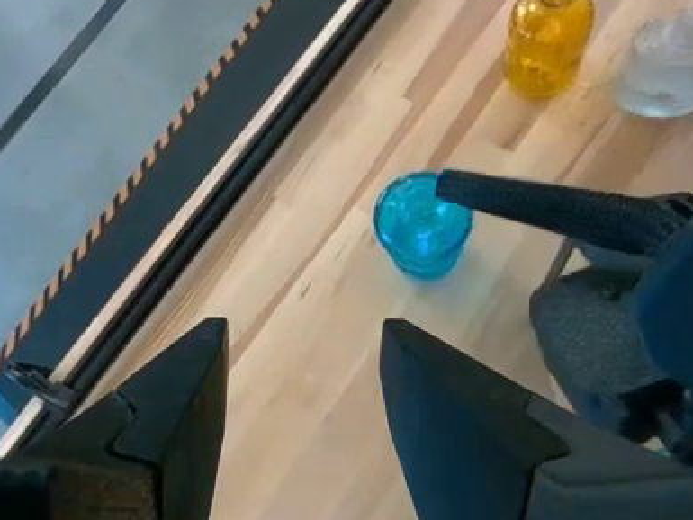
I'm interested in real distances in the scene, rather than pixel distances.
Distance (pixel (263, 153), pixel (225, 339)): 47.1 cm
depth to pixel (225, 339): 10.0 cm
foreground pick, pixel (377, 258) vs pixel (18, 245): pixel (377, 258)
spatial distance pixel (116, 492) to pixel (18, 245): 182.6 cm
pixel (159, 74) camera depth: 172.1 cm
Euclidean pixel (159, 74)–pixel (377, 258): 146.9 cm
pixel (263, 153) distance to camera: 55.3 cm
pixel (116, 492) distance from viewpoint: 4.2 cm
